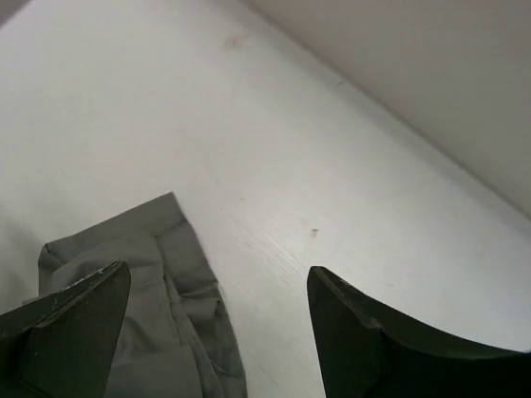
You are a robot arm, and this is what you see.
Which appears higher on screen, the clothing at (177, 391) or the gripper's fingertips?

the gripper's fingertips

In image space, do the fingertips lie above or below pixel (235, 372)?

above

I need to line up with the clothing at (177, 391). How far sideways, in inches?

left 1.8 inches

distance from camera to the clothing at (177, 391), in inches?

about 13.9 inches

